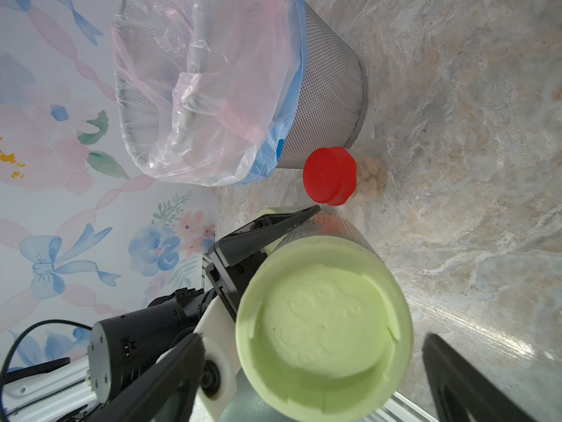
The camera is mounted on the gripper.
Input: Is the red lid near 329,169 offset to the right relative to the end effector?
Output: Yes.
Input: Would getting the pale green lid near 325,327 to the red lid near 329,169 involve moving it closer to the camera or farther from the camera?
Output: farther
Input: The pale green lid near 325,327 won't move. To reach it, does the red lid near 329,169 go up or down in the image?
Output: down
